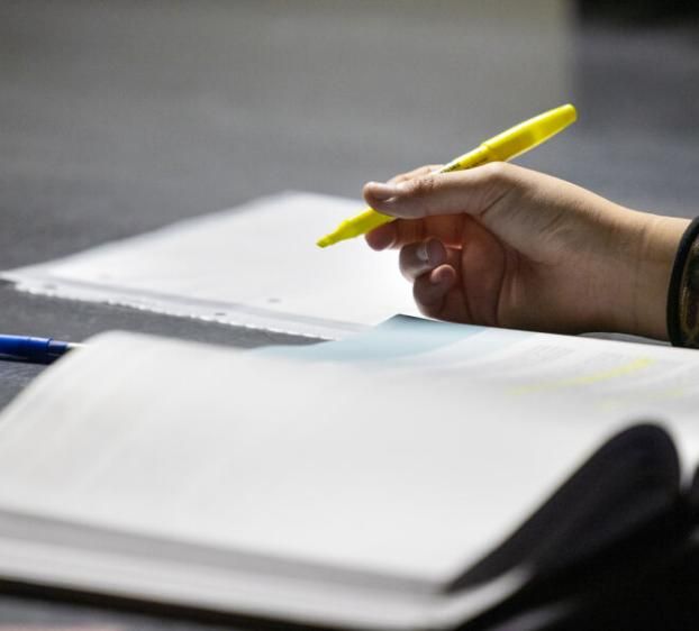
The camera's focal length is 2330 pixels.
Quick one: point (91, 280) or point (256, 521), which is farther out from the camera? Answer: Looks like point (91, 280).
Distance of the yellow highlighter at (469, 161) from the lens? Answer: That's 41.5 inches.
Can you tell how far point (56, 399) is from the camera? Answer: Maybe 30.7 inches.
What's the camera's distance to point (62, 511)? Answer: Depth: 29.0 inches.
